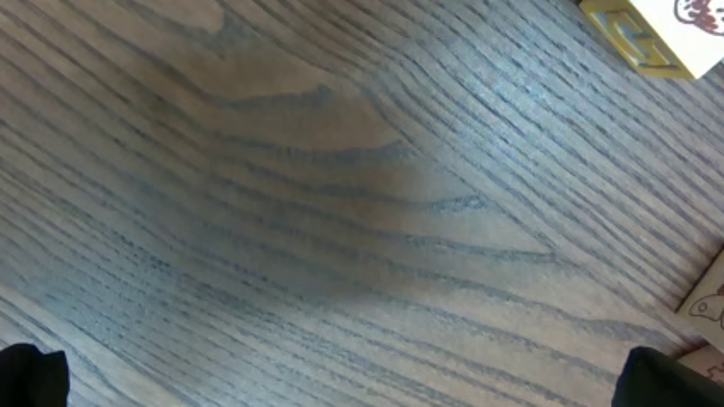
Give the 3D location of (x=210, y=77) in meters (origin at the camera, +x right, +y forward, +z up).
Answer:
(-0.048, 0.172, 0.040)

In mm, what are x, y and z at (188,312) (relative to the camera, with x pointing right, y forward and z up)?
(-61, 193, -38)

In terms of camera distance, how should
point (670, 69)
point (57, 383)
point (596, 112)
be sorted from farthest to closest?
point (596, 112) → point (670, 69) → point (57, 383)

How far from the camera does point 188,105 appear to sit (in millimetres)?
174

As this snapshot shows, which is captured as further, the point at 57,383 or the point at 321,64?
the point at 321,64

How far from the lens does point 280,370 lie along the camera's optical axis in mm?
200

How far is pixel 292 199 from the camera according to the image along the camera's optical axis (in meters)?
0.184

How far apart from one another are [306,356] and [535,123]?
0.112 meters

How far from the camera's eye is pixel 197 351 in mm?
197

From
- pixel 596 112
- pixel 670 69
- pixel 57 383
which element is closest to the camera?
pixel 57 383

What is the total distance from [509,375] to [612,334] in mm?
38

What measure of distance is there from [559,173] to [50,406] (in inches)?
6.21

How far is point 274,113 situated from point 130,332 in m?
0.094

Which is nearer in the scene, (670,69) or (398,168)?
(670,69)

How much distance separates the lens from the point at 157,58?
0.556ft

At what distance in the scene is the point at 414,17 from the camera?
171 mm

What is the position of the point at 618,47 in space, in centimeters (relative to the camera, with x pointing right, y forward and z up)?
(7.8, 17.4, 4.8)

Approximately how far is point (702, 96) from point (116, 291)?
0.671 ft

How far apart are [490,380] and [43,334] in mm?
162

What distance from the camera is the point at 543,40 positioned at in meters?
0.175

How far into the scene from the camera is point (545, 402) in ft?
0.686

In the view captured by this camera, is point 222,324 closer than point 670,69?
No

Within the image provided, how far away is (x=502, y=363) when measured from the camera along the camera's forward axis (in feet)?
0.670
